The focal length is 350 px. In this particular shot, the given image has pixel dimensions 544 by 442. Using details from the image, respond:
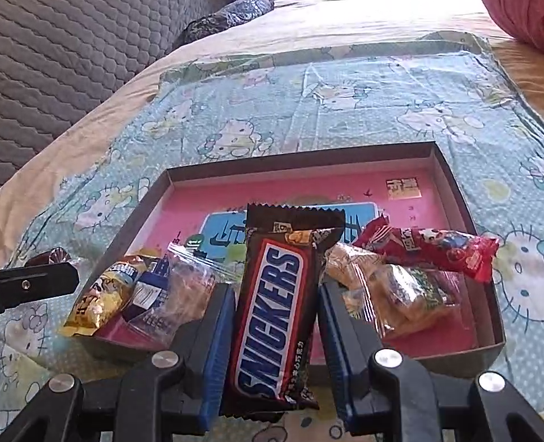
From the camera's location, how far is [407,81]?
0.499 m

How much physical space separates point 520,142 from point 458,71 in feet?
0.744

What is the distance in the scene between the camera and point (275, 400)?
0.097 metres

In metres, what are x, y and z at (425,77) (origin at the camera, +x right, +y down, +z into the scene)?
(0.255, -0.235, 0.500)

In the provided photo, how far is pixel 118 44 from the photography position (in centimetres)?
88.1

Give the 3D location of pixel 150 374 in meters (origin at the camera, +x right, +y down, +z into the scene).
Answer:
(-0.028, 0.036, 0.072)

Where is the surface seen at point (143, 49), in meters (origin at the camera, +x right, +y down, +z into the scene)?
(-0.426, -0.558, 0.986)

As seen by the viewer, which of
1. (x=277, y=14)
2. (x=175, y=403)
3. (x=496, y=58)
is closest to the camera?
(x=175, y=403)

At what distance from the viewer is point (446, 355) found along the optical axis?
15.7cm

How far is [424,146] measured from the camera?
0.318 metres

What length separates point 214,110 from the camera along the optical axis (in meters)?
0.564

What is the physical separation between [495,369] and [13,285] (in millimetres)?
271

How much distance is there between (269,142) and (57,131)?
0.564 m

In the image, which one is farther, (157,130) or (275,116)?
(157,130)

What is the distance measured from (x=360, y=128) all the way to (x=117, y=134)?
433 millimetres

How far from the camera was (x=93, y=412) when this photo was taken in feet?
0.204

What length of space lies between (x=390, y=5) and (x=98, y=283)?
1.204 m

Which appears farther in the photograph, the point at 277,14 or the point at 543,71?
the point at 277,14

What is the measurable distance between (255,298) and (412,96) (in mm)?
457

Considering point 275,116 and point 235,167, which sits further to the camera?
point 275,116

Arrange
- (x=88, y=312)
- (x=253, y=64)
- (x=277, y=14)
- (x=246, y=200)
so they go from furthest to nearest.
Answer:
(x=277, y=14) → (x=253, y=64) → (x=246, y=200) → (x=88, y=312)

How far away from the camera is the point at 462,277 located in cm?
22.0

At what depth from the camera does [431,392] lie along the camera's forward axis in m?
0.064
